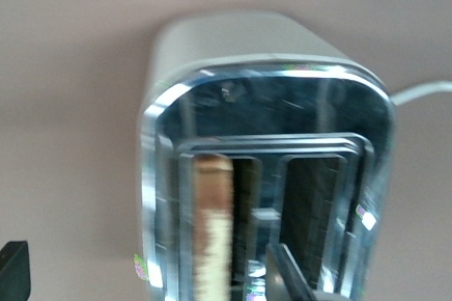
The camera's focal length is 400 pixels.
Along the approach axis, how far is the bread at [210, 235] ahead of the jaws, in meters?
0.090 meters
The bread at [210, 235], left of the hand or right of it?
Right
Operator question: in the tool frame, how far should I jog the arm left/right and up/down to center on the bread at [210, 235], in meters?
Right by 0.033 meters, down by 0.034 meters
